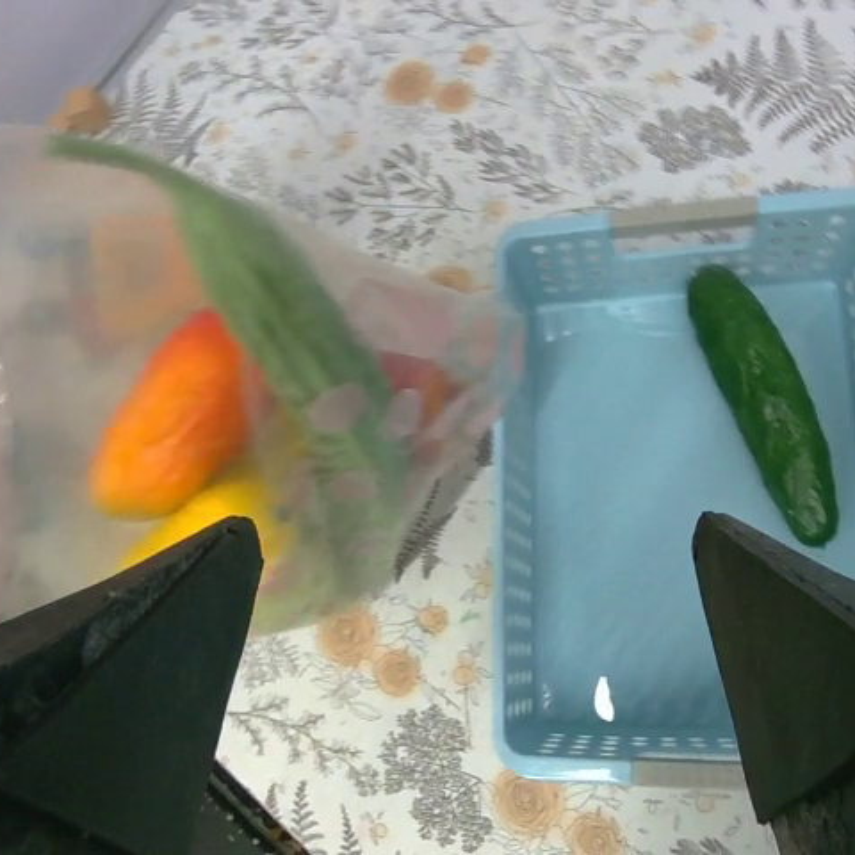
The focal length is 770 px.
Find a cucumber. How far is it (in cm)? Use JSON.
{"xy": [741, 342], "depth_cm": 43.6}
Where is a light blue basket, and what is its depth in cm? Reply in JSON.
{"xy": [620, 446], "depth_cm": 48.1}
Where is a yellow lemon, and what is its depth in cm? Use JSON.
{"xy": [237, 497], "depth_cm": 31.0}
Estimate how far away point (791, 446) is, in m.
0.42
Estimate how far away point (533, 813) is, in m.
0.44
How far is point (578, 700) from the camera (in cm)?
44.7
